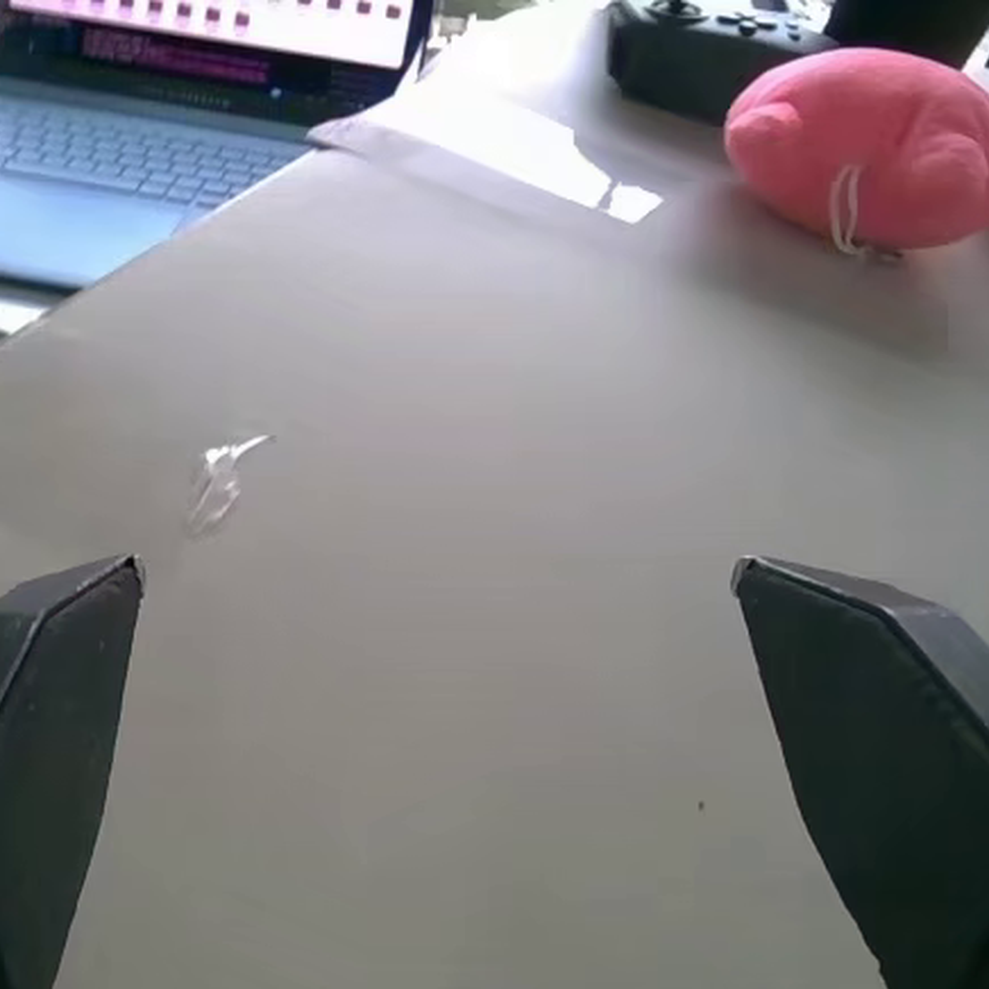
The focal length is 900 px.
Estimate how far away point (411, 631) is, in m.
0.167
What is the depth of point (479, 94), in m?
0.378
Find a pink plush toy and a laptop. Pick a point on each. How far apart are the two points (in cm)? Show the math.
Pink plush toy: at (878, 141), depth ≈ 28.1 cm
Laptop: at (130, 137), depth ≈ 50.8 cm
Gap in the image plane ≈ 31.6 cm
Depth gap = 50.8 − 28.1 = 22.7 cm
Straight-line distance = √(gap in the image plane² + depth gap²) = √(31.6² + 22.7²) = 38.9 cm
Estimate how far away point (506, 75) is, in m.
0.398
